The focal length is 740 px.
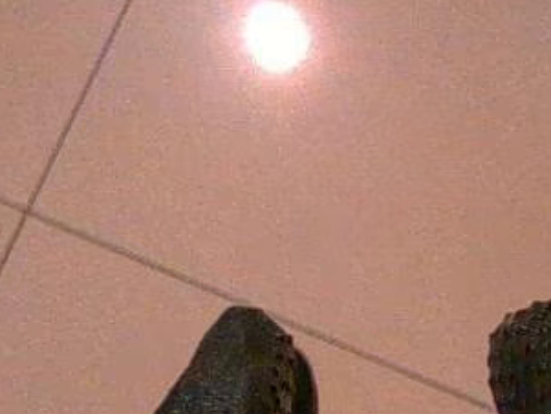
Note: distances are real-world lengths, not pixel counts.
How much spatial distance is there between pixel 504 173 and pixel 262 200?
0.215 meters

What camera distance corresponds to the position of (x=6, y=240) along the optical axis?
688 millimetres

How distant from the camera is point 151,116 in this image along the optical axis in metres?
0.696

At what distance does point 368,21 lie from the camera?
0.688m

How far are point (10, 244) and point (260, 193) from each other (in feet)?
0.746

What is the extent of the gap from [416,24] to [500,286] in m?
0.248

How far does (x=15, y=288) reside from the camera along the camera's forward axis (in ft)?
2.223

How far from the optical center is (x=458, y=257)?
2.079 feet

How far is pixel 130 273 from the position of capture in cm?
66.7

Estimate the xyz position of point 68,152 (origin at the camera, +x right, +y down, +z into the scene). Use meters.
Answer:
(-0.184, -0.046, 0.699)

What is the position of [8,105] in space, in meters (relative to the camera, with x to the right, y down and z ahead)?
(-0.240, -0.090, 0.714)

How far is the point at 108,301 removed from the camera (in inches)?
26.15

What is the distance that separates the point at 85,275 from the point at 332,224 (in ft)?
0.728

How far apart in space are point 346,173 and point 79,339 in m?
0.275

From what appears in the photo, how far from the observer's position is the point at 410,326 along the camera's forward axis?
2.081 feet

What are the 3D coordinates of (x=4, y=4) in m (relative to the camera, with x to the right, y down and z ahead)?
(-0.246, -0.183, 0.735)

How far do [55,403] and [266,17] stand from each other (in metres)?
0.395

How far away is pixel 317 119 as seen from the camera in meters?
0.675
